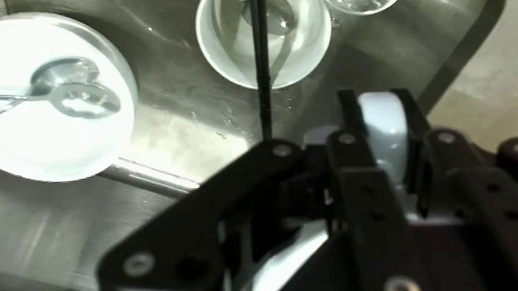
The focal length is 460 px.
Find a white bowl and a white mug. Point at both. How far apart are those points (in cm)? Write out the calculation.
White bowl: pixel (44, 146), depth ≈ 44.6 cm
White mug: pixel (224, 32), depth ≈ 40.0 cm
Offset in the image plane ≈ 21.2 cm
Depth offset = 44.6 - 40.0 = 4.6 cm
Straight-line distance = √(offset in the image plane² + depth offset²) = √(21.2² + 4.6²) = 21.7 cm
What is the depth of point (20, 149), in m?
0.439
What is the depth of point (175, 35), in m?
0.462
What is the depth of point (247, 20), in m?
0.419
